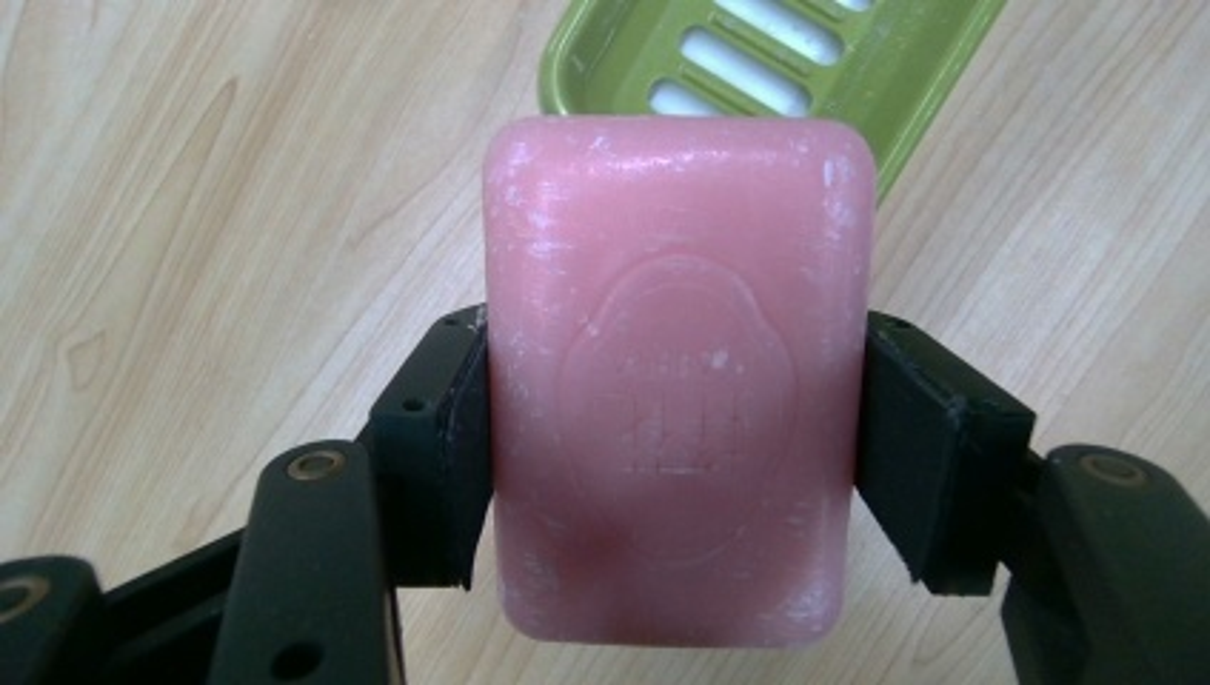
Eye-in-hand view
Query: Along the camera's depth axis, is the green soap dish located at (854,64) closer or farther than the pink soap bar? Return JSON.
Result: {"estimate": "farther"}
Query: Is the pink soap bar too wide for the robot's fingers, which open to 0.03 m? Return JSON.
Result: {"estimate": true}
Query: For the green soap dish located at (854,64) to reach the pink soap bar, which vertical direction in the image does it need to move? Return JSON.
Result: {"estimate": "down"}
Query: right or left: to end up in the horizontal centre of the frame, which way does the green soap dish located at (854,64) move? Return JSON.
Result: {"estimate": "left"}
